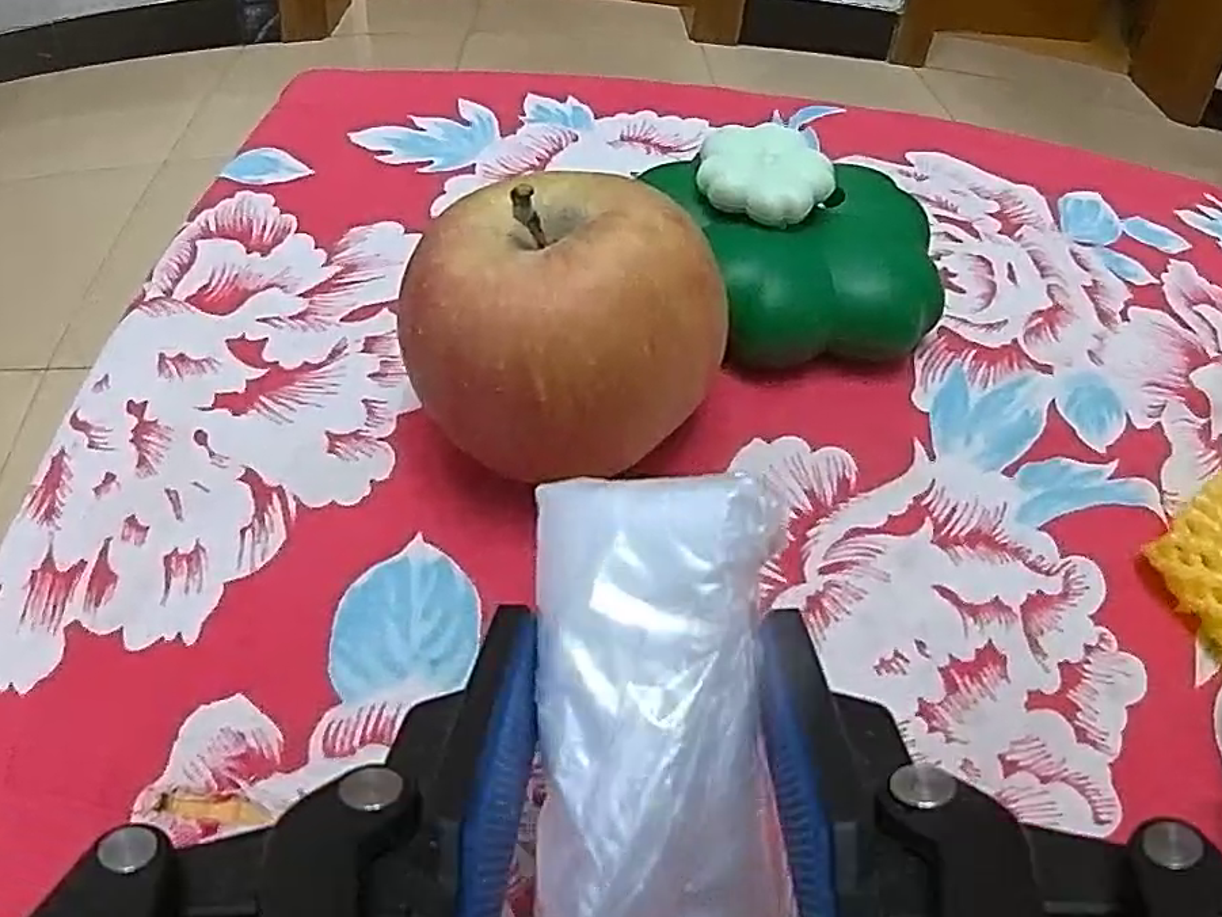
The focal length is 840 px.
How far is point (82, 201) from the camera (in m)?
1.14
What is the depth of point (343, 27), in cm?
159.3
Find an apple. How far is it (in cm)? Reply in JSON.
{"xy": [560, 307], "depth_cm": 15.1}
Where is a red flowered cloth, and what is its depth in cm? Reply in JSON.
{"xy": [244, 558], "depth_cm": 16.7}
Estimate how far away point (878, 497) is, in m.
0.20
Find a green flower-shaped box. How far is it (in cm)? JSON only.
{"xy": [846, 281], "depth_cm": 21.8}
